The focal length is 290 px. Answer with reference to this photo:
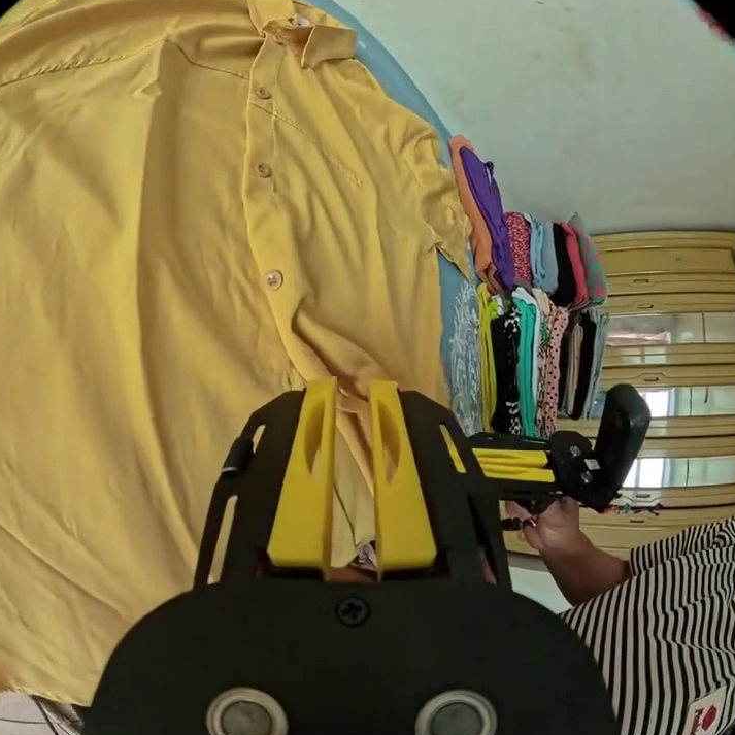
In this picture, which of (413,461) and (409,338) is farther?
(409,338)

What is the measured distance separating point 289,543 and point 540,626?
0.198 ft

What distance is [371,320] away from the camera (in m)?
0.295

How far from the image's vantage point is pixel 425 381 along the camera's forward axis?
373 mm

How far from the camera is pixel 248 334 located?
0.603 ft

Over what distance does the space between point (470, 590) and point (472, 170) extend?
2.855 ft

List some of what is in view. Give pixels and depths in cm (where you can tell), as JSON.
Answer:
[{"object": "yellow short sleeve shirt", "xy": [112, 322], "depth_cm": 11.2}, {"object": "pale wooden cabinet", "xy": [679, 375]}]

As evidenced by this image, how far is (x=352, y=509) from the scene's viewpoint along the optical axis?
0.251 metres

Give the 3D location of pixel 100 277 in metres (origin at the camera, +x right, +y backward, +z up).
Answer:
(-0.134, -0.105, 0.049)

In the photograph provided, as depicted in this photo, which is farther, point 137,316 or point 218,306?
point 218,306

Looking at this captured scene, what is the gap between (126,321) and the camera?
0.383 feet

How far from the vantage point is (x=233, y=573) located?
0.167 feet

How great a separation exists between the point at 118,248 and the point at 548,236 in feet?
4.228

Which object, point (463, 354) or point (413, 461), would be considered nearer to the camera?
point (413, 461)

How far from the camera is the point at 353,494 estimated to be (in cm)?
25.3

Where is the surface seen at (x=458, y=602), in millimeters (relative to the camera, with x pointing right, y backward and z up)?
(19, -44, -46)

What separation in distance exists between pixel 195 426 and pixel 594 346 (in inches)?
45.58

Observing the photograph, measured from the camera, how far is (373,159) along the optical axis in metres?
0.325
